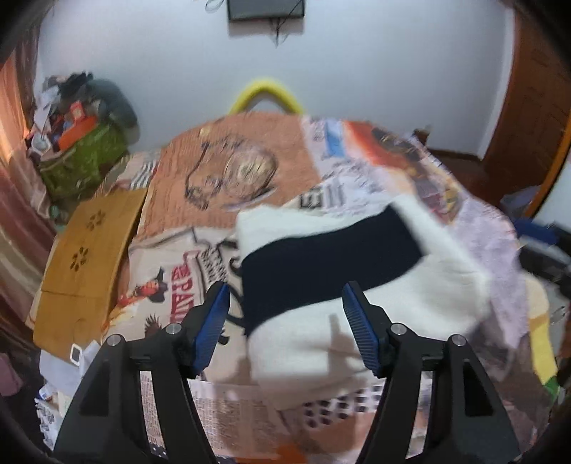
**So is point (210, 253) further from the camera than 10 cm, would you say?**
yes

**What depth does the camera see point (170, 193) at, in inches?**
17.6

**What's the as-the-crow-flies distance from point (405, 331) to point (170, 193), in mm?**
506

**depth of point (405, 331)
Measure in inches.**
2.8

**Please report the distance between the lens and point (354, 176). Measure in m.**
0.394

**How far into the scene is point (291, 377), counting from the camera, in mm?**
144

